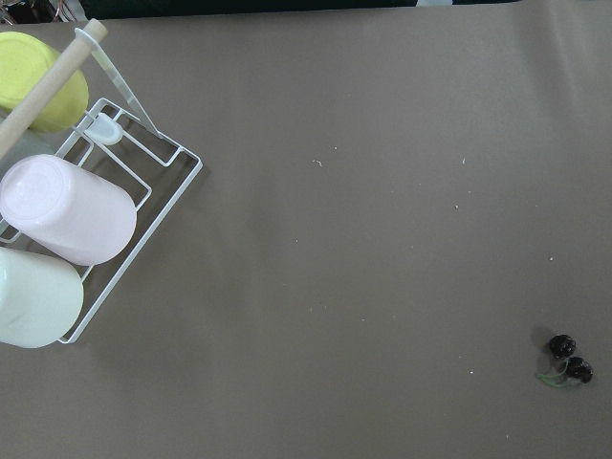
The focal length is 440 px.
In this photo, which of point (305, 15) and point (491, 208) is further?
point (305, 15)

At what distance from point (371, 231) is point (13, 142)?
330 millimetres

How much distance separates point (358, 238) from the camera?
479 millimetres

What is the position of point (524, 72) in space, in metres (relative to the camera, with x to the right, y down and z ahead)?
(0.262, -0.193, 0.534)

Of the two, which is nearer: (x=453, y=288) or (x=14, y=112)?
(x=14, y=112)

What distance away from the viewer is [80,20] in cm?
54.3

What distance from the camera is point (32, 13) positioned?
20.98 inches

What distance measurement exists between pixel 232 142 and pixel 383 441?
0.348 meters

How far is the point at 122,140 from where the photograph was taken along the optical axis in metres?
0.484

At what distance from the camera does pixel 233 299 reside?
457 millimetres

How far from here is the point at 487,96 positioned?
1.720 feet

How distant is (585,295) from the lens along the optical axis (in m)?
0.481

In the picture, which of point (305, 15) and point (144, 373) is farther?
point (305, 15)

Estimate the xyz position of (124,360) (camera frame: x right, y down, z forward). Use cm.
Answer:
(-17.9, 12.7, 43.8)

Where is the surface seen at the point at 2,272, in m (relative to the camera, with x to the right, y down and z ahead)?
(-0.203, 0.027, 0.296)

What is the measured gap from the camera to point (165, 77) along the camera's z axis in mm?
503

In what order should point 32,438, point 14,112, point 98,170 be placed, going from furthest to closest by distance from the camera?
point 98,170
point 32,438
point 14,112

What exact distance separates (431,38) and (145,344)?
0.473 m

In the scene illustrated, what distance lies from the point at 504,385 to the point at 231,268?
12.03 inches

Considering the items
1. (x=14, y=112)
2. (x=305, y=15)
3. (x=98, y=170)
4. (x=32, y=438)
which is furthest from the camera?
(x=305, y=15)

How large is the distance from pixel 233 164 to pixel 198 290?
0.460 feet

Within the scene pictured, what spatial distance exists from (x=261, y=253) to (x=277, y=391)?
13.9cm

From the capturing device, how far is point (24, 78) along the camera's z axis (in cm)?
33.2
